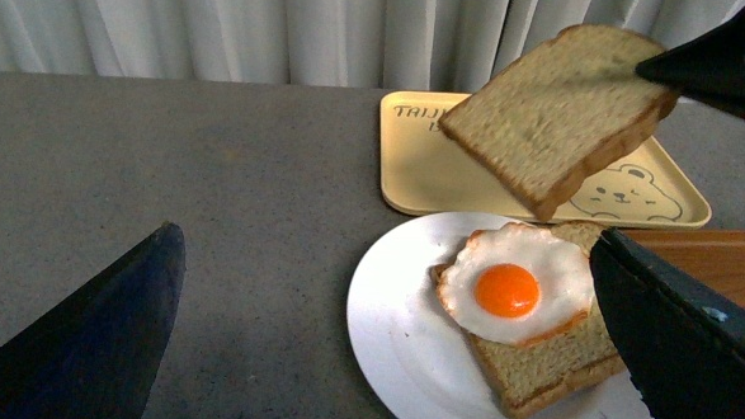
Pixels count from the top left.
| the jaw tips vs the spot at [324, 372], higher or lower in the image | higher |
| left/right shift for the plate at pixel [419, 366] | right 4.6 cm |
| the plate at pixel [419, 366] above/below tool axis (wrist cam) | down 23.6 cm |
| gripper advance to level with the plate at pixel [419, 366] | 13.9 cm |
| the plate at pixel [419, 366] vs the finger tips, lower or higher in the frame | lower |
